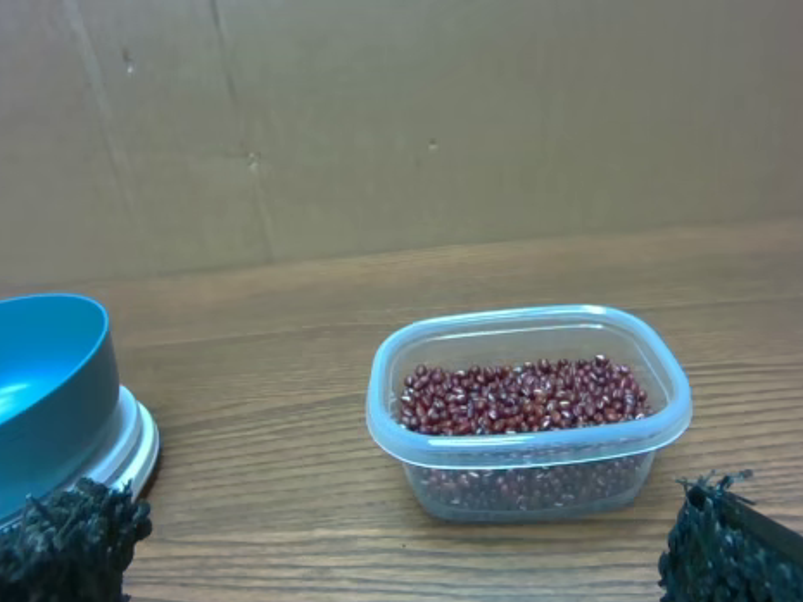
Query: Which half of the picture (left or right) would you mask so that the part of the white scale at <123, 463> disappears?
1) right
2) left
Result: 2)
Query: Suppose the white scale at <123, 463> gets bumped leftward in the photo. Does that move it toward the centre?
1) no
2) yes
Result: 1)
